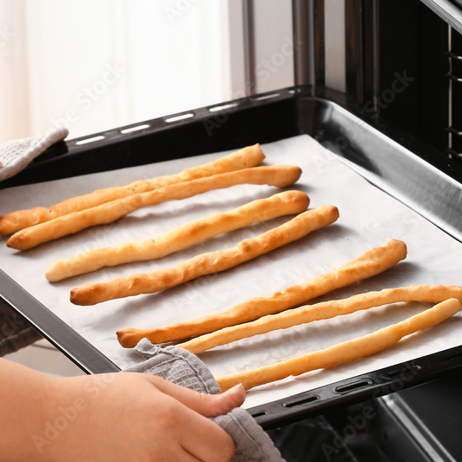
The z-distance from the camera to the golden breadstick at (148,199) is 87.7 cm.
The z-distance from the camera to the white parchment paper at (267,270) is 82.4 cm.
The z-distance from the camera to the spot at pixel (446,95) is 90.9 cm.
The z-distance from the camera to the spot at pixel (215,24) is 114.0 cm.
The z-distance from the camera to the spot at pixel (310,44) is 98.0 cm.
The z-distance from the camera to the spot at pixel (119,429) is 62.0 cm.
